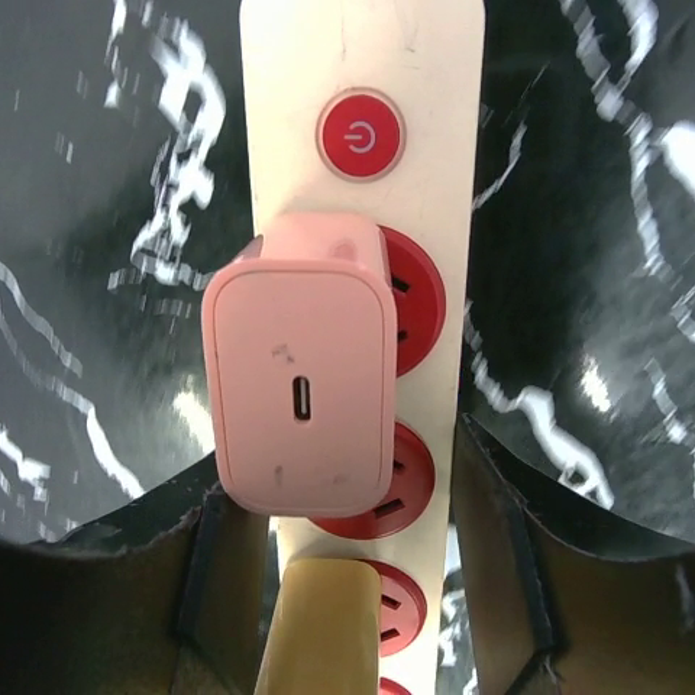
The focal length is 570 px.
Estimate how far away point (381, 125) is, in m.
0.104
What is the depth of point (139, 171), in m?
0.157
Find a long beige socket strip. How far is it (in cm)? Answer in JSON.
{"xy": [414, 51], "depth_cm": 10.0}
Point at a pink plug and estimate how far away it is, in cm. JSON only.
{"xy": [298, 319], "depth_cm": 8.3}
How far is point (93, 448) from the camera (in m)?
0.200
